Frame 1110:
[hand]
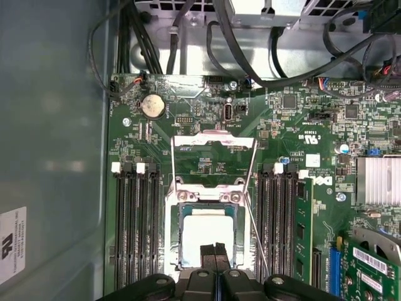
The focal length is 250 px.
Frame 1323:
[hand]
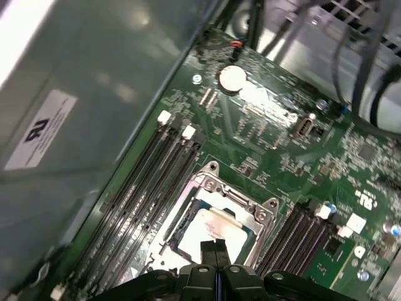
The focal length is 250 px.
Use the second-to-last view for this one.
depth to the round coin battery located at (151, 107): 21.7 cm
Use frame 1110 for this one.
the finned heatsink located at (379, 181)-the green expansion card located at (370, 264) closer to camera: the green expansion card
